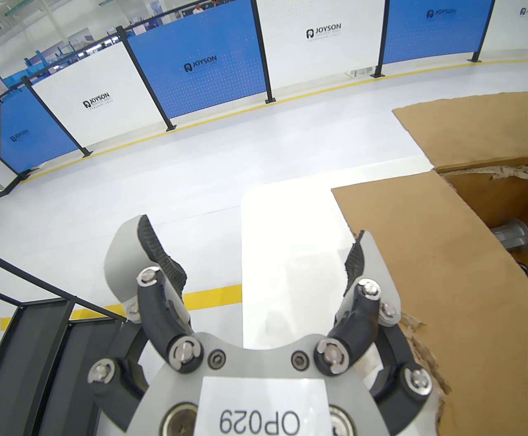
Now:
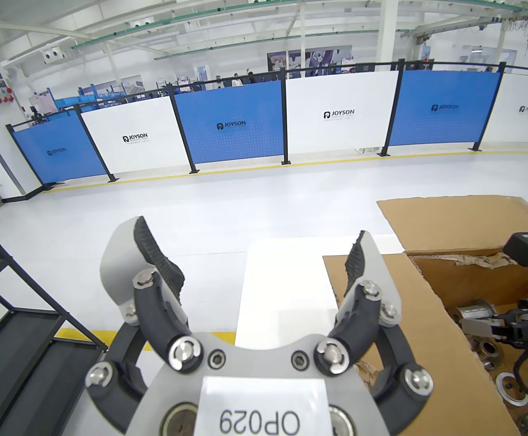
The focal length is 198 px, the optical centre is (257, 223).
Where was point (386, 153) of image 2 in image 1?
[380, 74]
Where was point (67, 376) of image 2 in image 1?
[94, 353]
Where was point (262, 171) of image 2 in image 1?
[246, 115]
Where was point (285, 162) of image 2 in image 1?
[269, 99]
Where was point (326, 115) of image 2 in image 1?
[309, 34]
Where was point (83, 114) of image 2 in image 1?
[34, 87]
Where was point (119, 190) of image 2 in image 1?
[96, 164]
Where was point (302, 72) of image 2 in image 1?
out of view
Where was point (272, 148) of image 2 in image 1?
[253, 85]
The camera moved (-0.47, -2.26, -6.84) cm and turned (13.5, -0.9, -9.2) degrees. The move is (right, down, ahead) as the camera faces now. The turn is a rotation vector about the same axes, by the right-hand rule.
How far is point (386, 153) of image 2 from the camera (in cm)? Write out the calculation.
In image 1: (380, 74)
Lens distortion: too large to triangulate
Depth ≈ 284.8 cm
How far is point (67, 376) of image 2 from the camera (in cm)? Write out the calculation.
In image 1: (94, 353)
Lens distortion: too large to triangulate
Depth ≈ 86.5 cm
